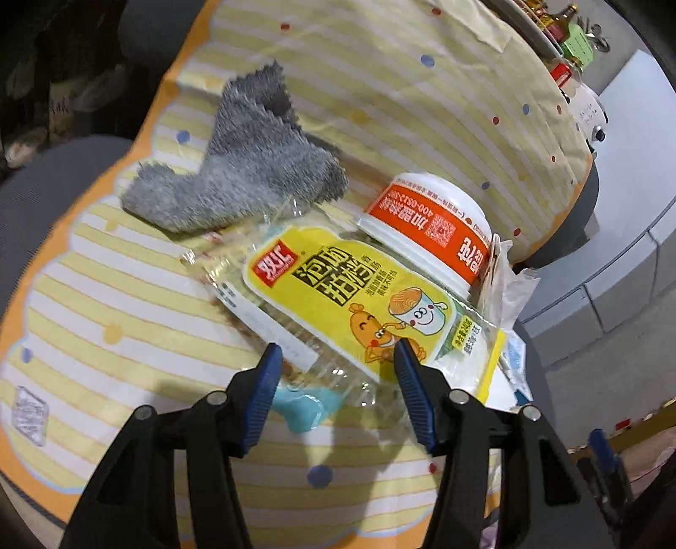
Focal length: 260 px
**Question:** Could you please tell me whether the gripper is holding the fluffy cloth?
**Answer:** No, the gripper is not holding the fluffy cloth.

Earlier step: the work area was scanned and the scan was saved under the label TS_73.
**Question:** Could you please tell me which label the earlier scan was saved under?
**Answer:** The earlier scan was saved under the label TS_73.

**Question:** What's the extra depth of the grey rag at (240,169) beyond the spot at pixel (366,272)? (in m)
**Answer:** 0.055 m.

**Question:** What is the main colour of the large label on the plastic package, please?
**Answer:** The large label is mainly yellow.

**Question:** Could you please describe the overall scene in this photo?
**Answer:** A black two-fingered gripper with blue on its fingers is held over a chair-like surface covered with a striped, dotted fabric. On the fabric are a grey cloth, a clear plastic package with a yellow label, a red-and-white container and some other loose items. A white curved surface and a few bottles can be seen at the upper right.

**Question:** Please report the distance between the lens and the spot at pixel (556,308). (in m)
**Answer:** 0.508 m.

